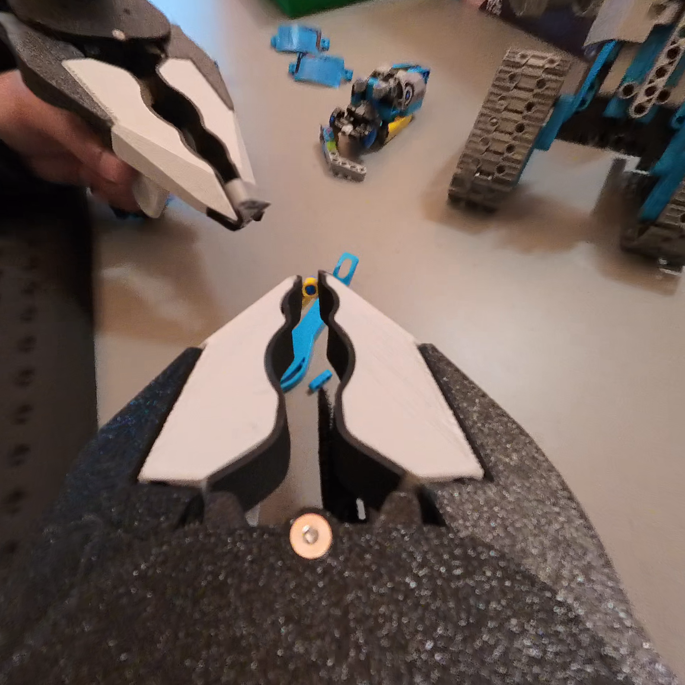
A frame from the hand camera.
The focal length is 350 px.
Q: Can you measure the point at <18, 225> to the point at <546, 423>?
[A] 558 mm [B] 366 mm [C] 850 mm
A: B
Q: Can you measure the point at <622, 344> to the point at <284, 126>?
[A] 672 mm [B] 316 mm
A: B
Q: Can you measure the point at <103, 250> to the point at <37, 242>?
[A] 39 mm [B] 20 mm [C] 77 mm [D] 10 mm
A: A
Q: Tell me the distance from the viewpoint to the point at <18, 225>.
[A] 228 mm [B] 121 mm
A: A
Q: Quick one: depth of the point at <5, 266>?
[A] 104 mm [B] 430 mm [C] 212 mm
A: C
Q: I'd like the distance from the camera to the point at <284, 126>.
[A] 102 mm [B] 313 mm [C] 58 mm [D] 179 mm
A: B
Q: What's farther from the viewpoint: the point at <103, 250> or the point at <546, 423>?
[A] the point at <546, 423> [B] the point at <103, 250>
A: B
